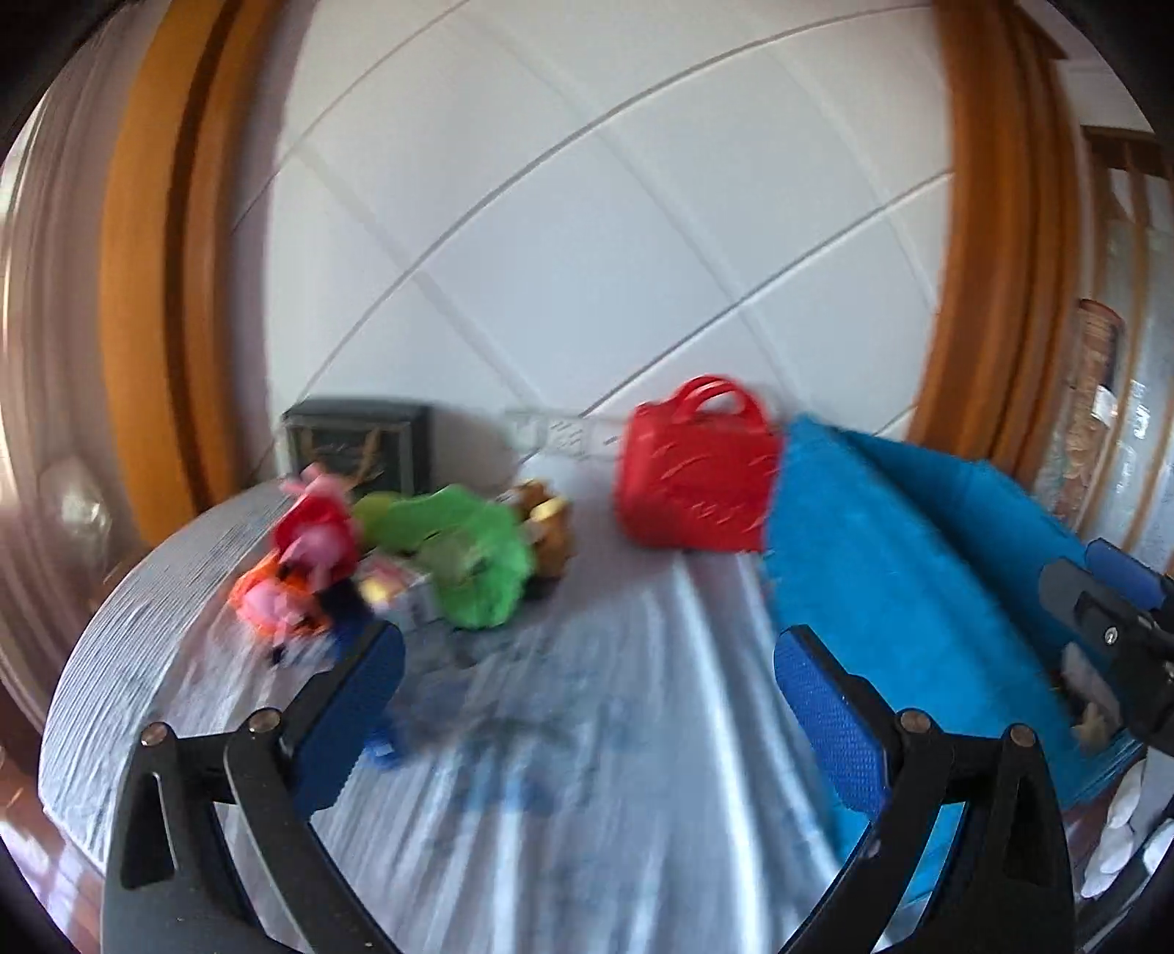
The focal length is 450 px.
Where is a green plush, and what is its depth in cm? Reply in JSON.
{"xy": [477, 565], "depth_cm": 58.8}
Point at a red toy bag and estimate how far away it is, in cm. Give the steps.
Position in the image: (697, 476)
Opposite edges: (689, 550), (708, 374)
Size in pixels = √((708 - 689)² + (550 - 374)²) = 177 px
True size ≈ 30.8 cm
Distance = focal length · true size / size in pixels = 450 · 30.8 / 177 = 78.3 cm
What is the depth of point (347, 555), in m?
0.507
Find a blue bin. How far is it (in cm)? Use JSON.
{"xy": [917, 572], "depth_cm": 28.2}
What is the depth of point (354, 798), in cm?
32.0
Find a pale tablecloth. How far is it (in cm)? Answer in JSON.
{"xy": [588, 808], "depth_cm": 35.2}
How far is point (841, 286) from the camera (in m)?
0.713
